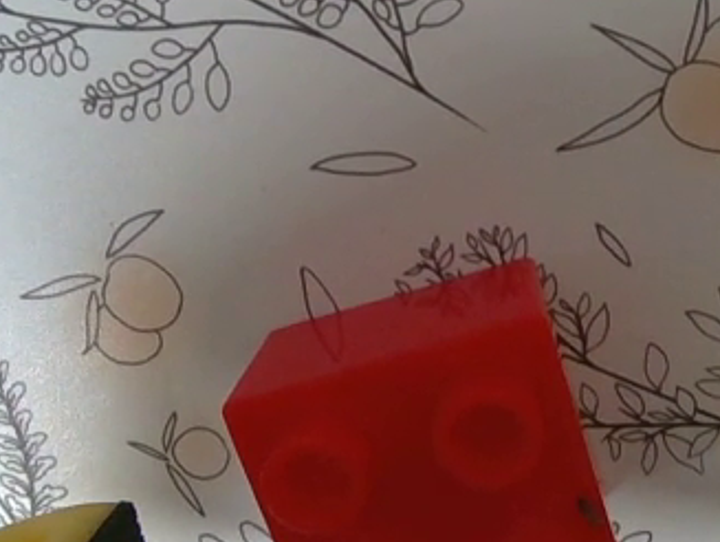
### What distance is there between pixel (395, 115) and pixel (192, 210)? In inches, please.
1.0

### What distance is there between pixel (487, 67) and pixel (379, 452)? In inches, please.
1.6

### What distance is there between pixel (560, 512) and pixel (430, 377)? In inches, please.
0.7

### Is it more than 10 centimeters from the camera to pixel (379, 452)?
no

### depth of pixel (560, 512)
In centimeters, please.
7.9

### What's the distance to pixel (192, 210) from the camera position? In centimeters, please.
9.7

